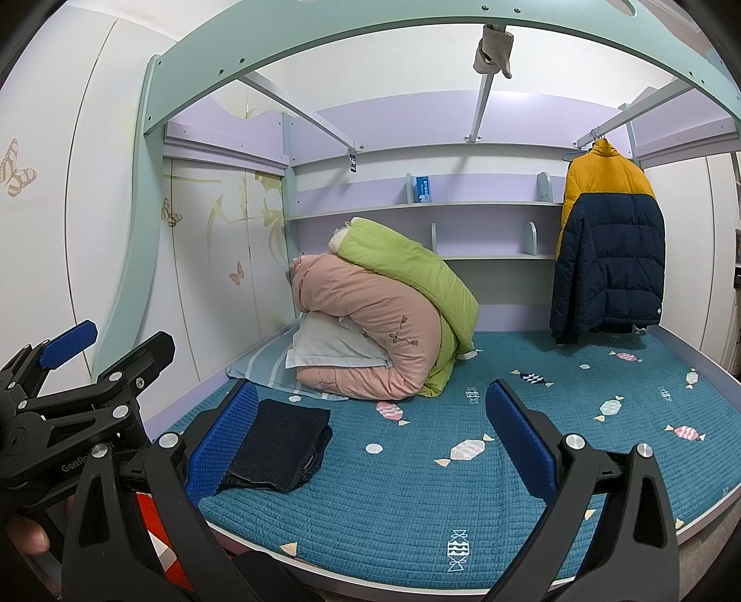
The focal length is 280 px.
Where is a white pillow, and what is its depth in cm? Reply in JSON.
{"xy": [323, 341], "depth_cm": 92.5}
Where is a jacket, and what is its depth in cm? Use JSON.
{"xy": [608, 279], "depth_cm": 83.8}
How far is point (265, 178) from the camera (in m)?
1.229
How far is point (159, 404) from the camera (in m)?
0.670
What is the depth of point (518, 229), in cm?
117.0
